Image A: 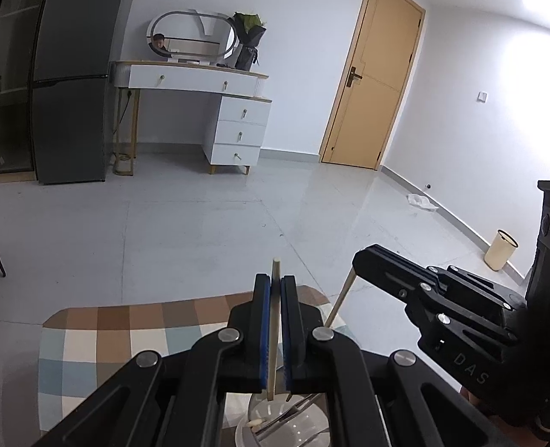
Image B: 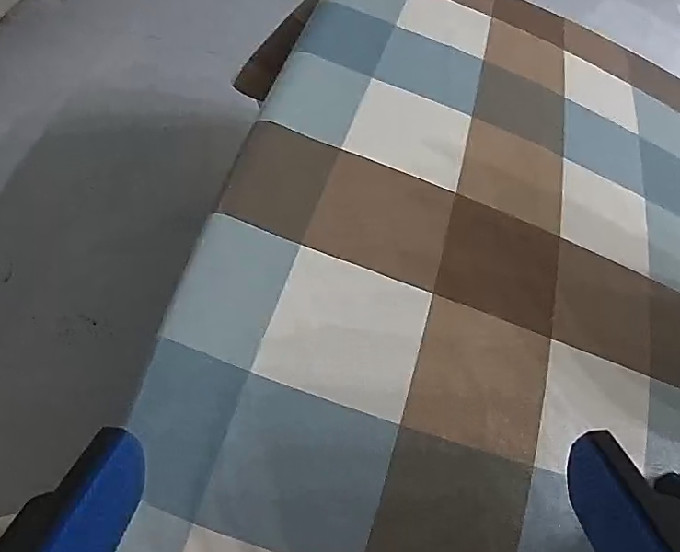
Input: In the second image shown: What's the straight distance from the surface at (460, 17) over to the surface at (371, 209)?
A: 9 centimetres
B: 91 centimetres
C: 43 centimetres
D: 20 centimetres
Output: D
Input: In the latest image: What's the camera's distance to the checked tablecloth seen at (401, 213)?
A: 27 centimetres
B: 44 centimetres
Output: A
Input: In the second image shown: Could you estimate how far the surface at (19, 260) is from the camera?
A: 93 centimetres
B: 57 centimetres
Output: B
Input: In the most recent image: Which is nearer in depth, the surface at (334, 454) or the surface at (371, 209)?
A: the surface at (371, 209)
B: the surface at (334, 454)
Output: B
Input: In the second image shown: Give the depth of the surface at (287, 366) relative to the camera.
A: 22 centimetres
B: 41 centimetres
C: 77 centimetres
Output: A
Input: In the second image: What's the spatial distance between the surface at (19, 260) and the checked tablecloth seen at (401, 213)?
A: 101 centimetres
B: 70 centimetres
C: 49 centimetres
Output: C
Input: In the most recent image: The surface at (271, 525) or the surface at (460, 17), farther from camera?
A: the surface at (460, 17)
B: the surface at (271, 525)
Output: A
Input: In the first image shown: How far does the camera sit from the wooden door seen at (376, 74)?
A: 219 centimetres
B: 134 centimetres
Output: A
